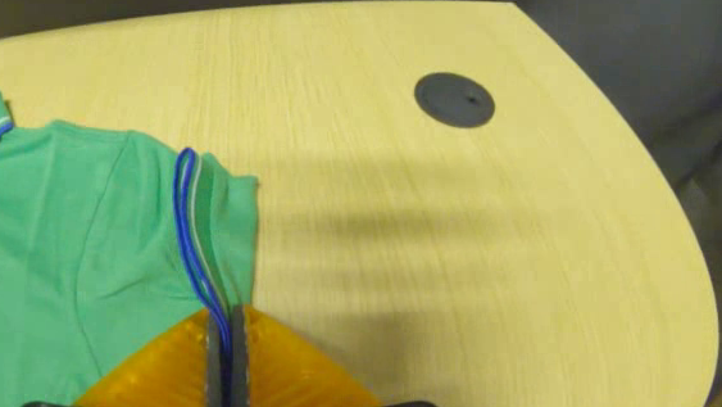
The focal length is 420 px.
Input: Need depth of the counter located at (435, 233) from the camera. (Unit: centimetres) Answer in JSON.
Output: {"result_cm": 19.5}
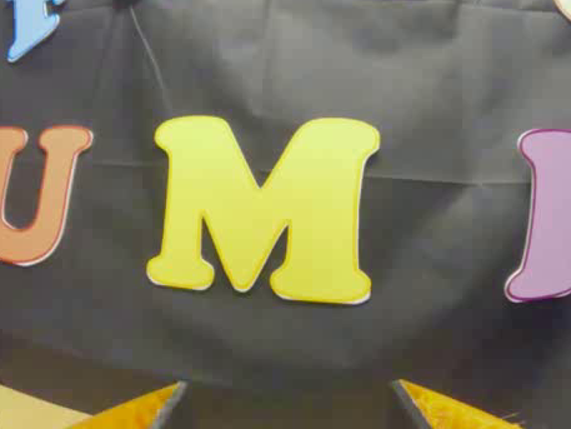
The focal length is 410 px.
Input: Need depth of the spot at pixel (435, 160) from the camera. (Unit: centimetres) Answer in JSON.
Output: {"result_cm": 59.0}
